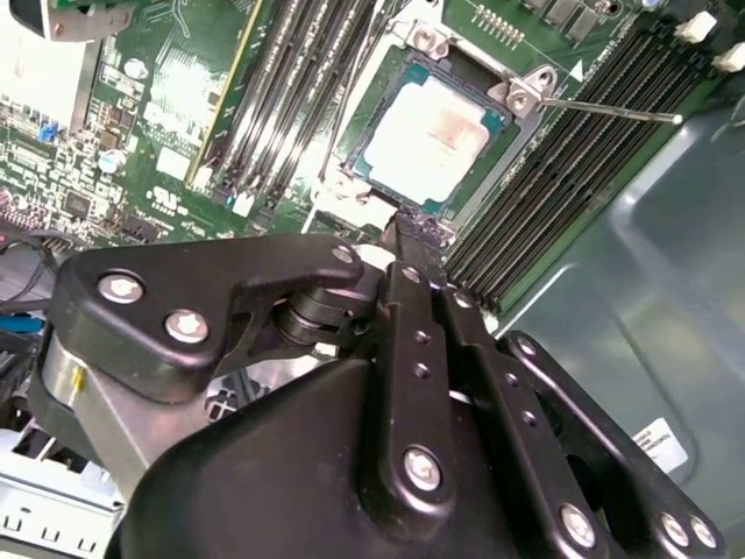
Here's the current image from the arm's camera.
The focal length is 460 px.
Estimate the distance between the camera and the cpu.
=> 0.193 m.
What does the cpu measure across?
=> 0.043 m.
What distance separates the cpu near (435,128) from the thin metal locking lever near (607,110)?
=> 0.067 m.
